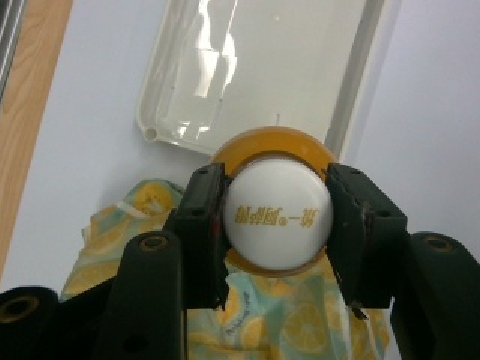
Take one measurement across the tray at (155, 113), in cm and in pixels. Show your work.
True size ~ 20.0 cm
Opposite edges: (146, 78), (344, 78)
Apparent size = 344 - 146 = 198 px
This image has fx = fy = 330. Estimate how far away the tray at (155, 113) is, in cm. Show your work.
Depth = focal length * true size / apparent size = 330 * 20.0 / 198 = 33.3 cm
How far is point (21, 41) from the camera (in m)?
0.407
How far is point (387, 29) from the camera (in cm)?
32.9
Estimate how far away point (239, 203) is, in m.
0.093
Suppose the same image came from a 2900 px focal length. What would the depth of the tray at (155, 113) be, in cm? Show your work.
Depth = focal length * true size / apparent size = 2900 * 20.0 / 198 = 292.9 cm
